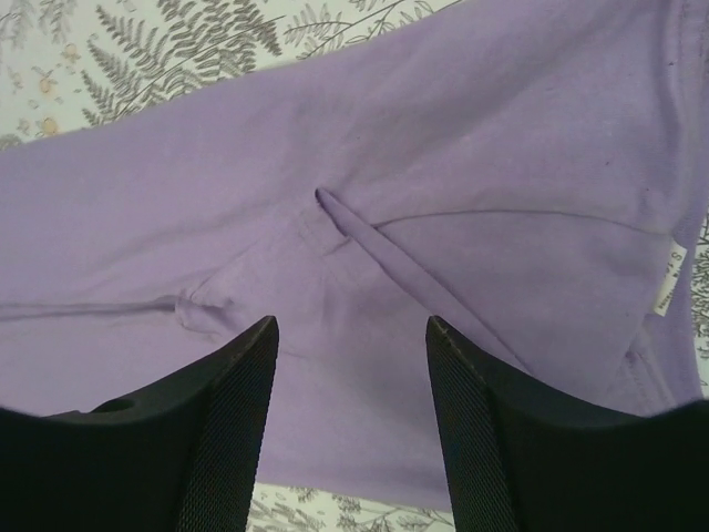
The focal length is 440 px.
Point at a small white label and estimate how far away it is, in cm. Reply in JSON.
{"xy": [678, 252], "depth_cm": 16.0}
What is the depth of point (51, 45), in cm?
25.7
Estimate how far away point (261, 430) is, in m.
0.127
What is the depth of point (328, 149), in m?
0.204
